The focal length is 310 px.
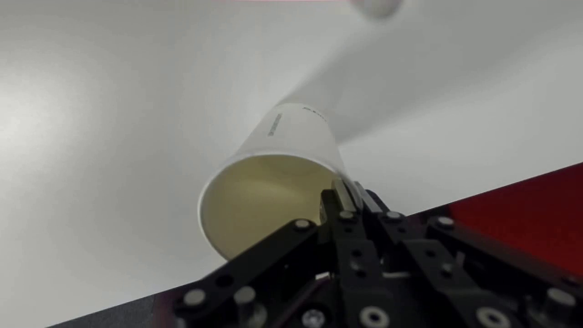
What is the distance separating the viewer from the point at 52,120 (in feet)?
0.734

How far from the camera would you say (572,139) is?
0.770 feet

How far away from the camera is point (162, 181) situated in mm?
259

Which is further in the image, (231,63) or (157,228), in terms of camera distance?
(157,228)

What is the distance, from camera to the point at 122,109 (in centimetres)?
21.8

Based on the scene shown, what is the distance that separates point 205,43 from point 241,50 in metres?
0.022

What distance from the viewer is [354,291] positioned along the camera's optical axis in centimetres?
7.7

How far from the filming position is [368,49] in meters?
0.194

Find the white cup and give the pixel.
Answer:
[273, 181]

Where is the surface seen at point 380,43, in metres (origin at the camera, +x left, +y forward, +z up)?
(-0.057, 0.191, 0.073)

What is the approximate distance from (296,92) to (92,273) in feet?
1.003

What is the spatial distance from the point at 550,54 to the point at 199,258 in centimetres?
33.2

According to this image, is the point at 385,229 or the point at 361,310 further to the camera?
the point at 385,229

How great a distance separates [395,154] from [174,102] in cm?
16.8

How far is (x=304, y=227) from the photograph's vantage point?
0.379ft

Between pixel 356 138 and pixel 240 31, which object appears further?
pixel 356 138

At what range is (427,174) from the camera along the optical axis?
0.254m

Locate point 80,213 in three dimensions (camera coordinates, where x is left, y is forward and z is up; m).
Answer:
(0.187, 0.283, -0.045)
